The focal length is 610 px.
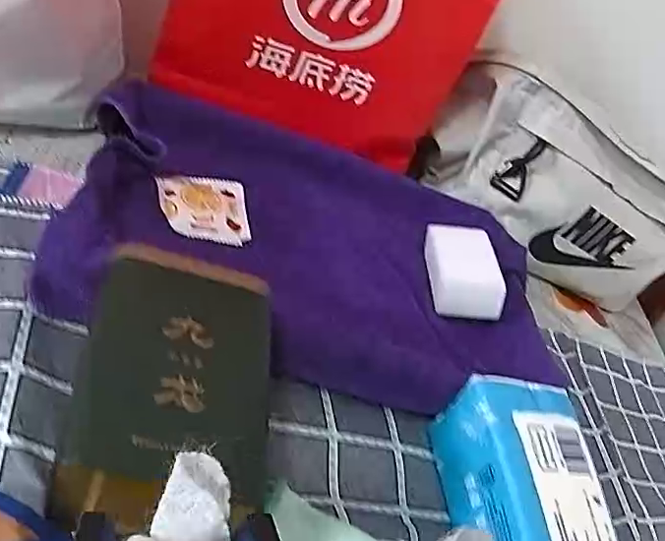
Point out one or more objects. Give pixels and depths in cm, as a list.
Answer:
- blue tissue box (538,511): 27.8 cm
- dark green box (173,384): 22.1 cm

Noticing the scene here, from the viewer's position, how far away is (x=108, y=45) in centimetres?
39.9

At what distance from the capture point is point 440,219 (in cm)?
51.3

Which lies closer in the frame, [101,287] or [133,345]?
[133,345]

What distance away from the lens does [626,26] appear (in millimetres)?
574

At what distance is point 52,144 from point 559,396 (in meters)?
0.376

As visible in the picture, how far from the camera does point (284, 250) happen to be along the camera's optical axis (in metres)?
0.409

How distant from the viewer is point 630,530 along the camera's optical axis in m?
0.385

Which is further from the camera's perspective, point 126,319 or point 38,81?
point 38,81

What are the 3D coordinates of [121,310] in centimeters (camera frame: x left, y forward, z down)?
(8.6, 23.7, 1.6)

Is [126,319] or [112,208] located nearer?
[126,319]

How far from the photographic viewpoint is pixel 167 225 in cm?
37.1

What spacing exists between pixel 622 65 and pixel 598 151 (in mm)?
169

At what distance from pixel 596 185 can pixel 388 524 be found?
387 mm

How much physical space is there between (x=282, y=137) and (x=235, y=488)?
320 millimetres

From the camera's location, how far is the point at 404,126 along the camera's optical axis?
1.598 ft

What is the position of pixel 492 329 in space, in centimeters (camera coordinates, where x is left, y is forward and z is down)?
(-12.4, 45.5, 4.1)

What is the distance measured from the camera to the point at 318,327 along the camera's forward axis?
322mm
